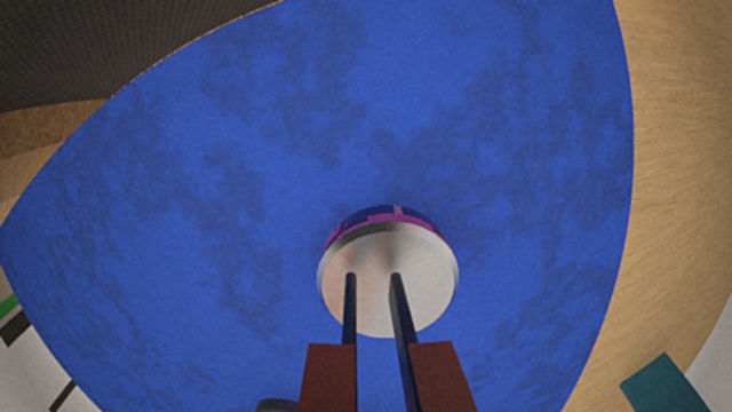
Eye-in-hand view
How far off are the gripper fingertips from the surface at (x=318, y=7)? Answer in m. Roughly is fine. 0.16m
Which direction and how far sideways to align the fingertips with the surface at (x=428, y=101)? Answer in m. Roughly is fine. Right: 0.03m
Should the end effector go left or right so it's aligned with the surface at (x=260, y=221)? Left
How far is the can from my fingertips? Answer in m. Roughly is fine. 0.02m
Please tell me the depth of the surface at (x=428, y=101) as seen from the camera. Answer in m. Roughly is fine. 0.15m
